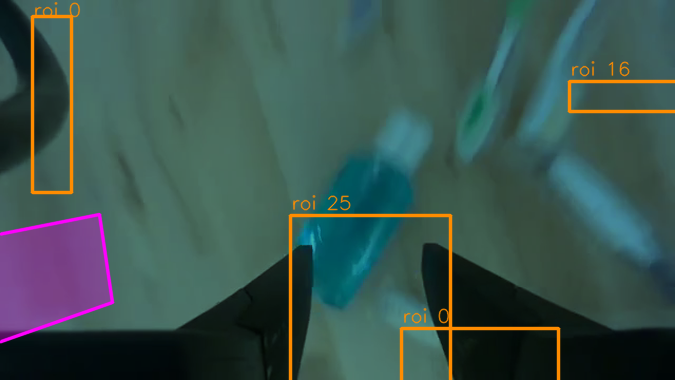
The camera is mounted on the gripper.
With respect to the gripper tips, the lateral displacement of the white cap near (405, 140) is 21 millimetres right.
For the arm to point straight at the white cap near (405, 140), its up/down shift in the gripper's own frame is 23 millimetres up.
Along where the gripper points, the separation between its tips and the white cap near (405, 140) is 67 millimetres.
